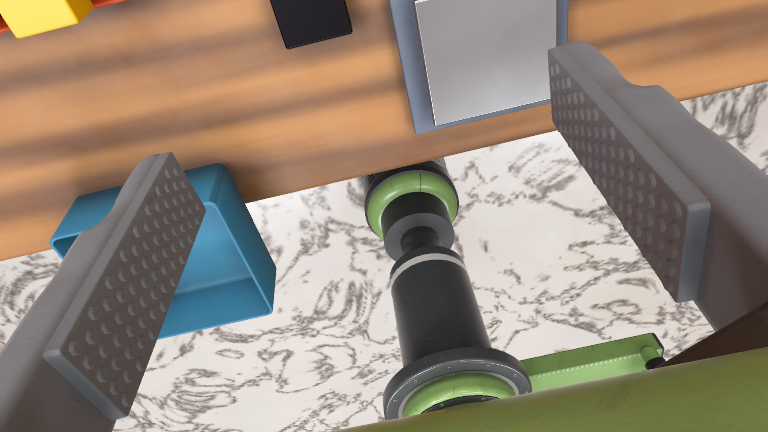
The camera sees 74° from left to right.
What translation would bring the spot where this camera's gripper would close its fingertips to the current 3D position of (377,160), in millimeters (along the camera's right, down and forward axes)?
(0, -28, 317)

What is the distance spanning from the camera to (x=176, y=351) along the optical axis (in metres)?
1.905

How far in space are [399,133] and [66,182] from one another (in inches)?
11.46

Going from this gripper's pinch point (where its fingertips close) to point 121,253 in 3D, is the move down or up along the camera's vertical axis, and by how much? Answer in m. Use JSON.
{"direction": "down", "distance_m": 0.030}

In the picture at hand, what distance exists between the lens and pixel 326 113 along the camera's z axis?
0.428 meters

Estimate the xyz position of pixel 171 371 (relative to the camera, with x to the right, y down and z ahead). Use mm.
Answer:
(-818, 599, 1975)

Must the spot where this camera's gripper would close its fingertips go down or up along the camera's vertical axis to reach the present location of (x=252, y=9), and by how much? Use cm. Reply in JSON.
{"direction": "up", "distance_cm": 12.7}

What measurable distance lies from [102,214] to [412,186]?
0.480 metres

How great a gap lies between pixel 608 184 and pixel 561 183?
1.576 m

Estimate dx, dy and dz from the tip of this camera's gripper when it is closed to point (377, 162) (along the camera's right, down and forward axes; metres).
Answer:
(0.000, -0.026, 0.318)

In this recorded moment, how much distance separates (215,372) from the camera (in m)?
2.006

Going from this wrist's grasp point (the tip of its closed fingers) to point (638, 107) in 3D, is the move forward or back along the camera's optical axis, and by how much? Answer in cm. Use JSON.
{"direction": "back", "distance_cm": 4.6}

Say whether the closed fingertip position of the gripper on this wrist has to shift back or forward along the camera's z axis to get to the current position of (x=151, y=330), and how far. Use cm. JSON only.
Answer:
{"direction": "back", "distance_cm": 2.9}

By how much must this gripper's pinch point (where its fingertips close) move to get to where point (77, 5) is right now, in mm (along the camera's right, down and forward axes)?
(-177, -104, 162)

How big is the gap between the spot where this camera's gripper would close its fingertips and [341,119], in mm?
296

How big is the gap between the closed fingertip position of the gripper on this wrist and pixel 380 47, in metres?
0.275

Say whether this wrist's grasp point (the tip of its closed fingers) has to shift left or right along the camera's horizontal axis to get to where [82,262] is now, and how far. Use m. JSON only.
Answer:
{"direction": "left", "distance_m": 0.057}

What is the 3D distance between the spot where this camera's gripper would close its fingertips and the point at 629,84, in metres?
0.069

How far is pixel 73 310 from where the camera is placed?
3.82 inches

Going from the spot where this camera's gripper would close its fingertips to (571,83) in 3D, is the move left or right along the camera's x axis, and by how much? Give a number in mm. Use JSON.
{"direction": "right", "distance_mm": 49}
